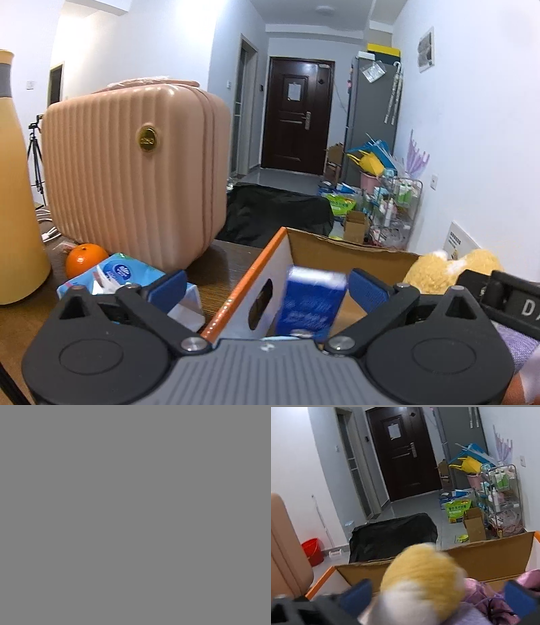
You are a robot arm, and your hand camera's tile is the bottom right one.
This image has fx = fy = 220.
**Pick the farther one: the surface at 415,507 or the surface at 489,510.**
The surface at 415,507.

**Given the surface at 499,484 and the surface at 389,512, return the one closer to the camera.**
The surface at 499,484.

**am i right that the surface at 427,432 is further from camera than the surface at 344,475**
Yes.

**I want to know how far the surface at 399,456 is from the camera. No need to be exact.**
Roughly 4.5 meters.

